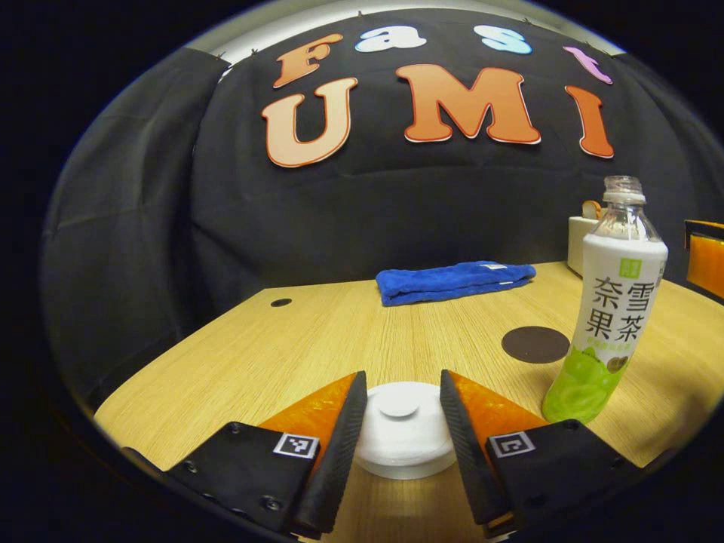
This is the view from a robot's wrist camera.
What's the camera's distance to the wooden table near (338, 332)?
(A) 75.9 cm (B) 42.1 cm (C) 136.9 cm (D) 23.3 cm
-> B
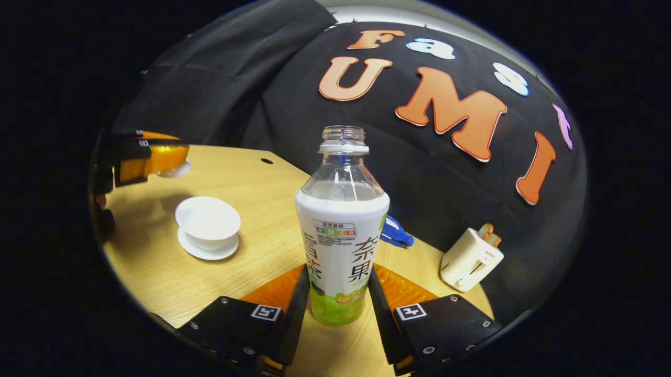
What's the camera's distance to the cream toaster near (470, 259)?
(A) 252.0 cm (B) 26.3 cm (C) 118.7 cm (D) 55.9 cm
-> B
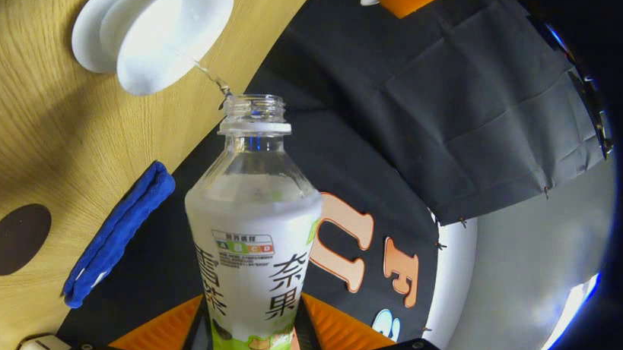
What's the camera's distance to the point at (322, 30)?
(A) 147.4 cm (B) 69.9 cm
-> B
